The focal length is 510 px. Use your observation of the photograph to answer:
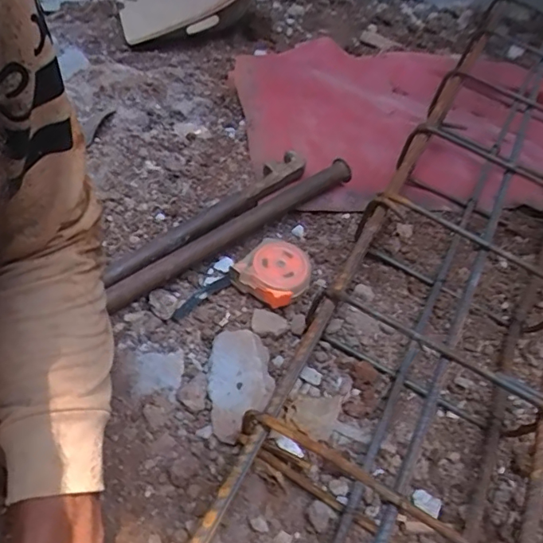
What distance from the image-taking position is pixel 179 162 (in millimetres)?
747

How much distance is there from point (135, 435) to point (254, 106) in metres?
0.623

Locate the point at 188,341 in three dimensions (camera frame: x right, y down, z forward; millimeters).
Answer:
(-92, 78, 557)

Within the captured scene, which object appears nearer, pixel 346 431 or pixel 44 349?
pixel 44 349

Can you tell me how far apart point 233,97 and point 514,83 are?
664 mm

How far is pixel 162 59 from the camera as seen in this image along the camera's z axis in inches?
50.84

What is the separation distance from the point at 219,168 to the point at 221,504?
507 mm

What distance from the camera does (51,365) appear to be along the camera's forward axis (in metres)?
0.324

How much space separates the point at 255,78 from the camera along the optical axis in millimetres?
1002

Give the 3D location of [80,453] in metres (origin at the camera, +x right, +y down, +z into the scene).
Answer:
(-0.117, 0.111, 0.310)

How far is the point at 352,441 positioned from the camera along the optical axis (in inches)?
20.02

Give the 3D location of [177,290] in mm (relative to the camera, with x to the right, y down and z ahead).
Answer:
(-112, 22, 597)

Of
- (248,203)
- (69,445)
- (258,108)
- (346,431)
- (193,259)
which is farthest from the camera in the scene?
(258,108)

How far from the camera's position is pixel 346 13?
1640 millimetres

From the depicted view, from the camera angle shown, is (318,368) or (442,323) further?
(442,323)

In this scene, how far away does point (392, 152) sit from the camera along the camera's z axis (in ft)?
2.677

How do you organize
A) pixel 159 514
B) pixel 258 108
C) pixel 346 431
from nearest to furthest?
1. pixel 159 514
2. pixel 346 431
3. pixel 258 108

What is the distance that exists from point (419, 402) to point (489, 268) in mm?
241

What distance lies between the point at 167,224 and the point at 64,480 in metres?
0.419

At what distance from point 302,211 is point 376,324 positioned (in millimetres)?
199

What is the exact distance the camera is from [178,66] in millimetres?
1258

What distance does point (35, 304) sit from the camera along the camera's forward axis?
33.6 cm

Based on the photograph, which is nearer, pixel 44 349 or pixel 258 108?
pixel 44 349
